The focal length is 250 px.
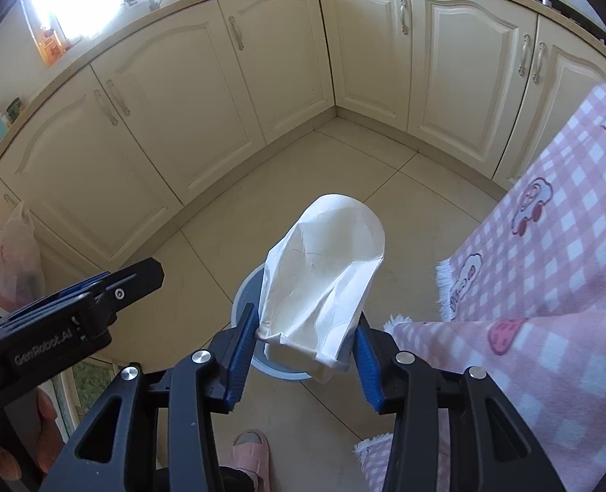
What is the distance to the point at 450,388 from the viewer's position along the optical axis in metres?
0.06

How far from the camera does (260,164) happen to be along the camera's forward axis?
1.05 meters

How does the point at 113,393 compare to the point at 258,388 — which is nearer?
the point at 113,393

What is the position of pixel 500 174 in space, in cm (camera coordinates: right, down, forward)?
(70.6, -25.8, 66.1)

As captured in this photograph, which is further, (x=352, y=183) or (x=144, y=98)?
(x=352, y=183)

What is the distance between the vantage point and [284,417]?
549 mm

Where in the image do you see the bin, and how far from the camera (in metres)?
(247, 292), 0.490 metres

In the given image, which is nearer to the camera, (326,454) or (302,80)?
(326,454)

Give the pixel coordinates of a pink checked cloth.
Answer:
[546, 247]

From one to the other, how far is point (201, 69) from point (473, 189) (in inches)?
41.88

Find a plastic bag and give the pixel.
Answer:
(7, 259)

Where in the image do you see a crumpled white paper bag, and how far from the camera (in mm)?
[323, 276], 118 mm

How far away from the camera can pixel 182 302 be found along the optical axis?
0.78 meters

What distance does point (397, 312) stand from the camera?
649mm

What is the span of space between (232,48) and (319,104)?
52.8cm

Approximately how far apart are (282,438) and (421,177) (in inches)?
39.24

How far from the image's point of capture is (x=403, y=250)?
74.2 cm

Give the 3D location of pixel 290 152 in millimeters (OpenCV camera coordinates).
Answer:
(-57, -421, 1071)

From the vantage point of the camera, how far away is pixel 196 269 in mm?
836

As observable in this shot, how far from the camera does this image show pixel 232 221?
91.7cm

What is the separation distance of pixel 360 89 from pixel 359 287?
1.09 metres
